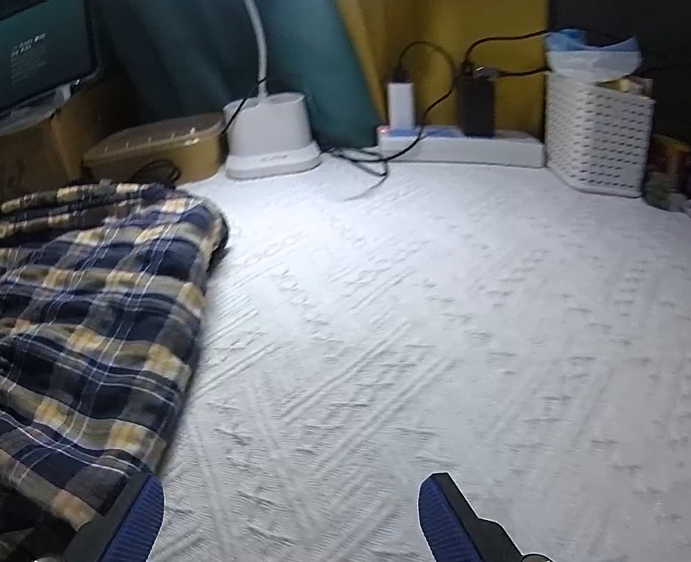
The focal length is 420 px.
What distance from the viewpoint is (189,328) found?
20.9 cm

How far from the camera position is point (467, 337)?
22.8 centimetres

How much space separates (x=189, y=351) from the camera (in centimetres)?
20.3

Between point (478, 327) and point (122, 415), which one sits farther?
point (478, 327)

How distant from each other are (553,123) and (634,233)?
163 millimetres

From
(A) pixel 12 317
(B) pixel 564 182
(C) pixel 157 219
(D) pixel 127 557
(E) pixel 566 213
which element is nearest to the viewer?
(D) pixel 127 557

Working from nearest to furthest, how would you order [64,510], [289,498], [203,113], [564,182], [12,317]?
[64,510] → [289,498] → [12,317] → [564,182] → [203,113]

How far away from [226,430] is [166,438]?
2.9 cm

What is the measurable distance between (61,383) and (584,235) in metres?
0.383

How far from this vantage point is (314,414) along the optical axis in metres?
0.190

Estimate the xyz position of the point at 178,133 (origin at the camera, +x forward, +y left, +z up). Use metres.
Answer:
(0.429, 0.178, 0.173)

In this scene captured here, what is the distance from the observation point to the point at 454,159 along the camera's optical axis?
17.61 inches

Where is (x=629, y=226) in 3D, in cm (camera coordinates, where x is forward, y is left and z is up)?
(33.2, -26.7, 6.5)

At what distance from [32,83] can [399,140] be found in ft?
1.440

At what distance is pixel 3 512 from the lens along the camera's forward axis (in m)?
0.114

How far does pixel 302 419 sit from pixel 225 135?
38.6cm

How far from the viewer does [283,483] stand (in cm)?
16.1

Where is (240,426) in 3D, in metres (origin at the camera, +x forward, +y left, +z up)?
(0.185, 0.049, -0.068)

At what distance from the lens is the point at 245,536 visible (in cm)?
14.0

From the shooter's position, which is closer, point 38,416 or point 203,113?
point 38,416

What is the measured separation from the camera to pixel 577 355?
211 millimetres

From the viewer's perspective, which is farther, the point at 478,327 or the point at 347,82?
the point at 347,82

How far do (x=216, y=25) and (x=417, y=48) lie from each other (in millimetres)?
226
